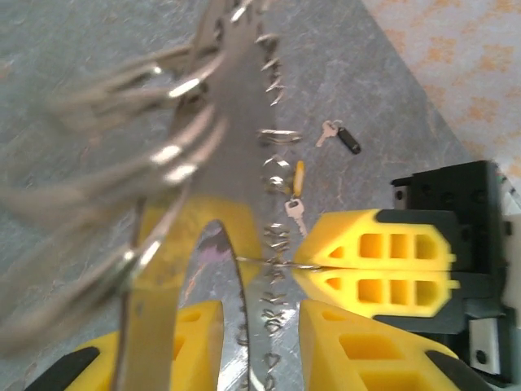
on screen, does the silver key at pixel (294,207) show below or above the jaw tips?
The silver key at pixel (294,207) appears above the jaw tips in the frame.
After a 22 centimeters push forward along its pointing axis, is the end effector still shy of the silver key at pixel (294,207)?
Yes
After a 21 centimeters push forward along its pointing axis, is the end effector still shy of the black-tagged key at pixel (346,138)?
Yes
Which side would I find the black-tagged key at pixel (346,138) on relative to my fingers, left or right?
Easy: right.
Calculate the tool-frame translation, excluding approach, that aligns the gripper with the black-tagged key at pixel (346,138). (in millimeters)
Shift 127 millimeters right and 58 millimeters down.
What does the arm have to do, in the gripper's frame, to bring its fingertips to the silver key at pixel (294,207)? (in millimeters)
Move 42 millimeters right, 118 millimeters down and 291 millimeters forward.
